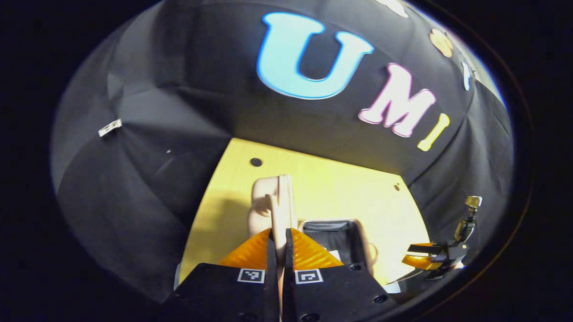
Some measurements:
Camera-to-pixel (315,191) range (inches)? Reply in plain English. Seen from the camera, pixel (315,191) lies at a depth of 23.8 in.
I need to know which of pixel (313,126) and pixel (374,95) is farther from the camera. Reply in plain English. Comparing pixel (374,95) and pixel (313,126), the more distant object is pixel (313,126).
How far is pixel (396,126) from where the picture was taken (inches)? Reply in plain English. The camera depth at pixel (396,126) is 21.1 in.
